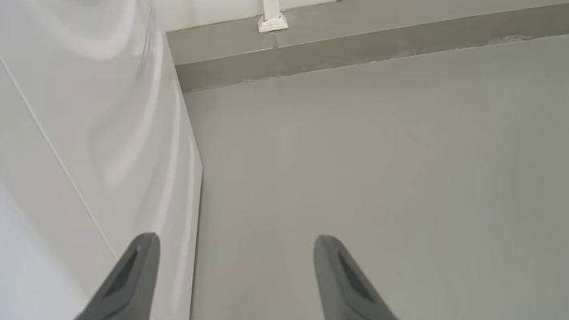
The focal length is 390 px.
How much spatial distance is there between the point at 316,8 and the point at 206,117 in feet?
1.432

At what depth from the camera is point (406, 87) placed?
0.854 m

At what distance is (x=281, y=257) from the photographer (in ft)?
1.759

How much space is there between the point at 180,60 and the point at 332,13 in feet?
1.310

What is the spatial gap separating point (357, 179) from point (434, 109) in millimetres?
242

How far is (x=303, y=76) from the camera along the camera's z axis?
0.943m

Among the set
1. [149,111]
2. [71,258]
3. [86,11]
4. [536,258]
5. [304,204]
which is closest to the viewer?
[71,258]

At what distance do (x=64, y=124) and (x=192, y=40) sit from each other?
801mm

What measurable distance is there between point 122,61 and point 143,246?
11.76 inches

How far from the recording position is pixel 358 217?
584 millimetres

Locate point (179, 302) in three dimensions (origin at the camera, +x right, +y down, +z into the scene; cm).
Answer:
(-11.8, 16.1, 42.2)

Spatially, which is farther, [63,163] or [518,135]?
[518,135]

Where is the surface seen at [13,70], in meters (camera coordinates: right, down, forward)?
(-0.137, -0.046, 0.182)

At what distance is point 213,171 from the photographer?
2.262 ft

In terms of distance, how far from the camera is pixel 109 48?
1.039 feet

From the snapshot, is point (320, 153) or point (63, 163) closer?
point (63, 163)

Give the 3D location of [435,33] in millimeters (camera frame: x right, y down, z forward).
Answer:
(323, -273, 926)

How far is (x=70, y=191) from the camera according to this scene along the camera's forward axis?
8.74 inches

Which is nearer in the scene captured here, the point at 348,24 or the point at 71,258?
the point at 71,258

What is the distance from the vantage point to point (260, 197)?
0.632 meters

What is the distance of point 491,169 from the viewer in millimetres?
638

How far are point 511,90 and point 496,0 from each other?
10.90 inches

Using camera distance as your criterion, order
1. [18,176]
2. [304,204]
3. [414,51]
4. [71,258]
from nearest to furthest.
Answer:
[18,176] → [71,258] → [304,204] → [414,51]
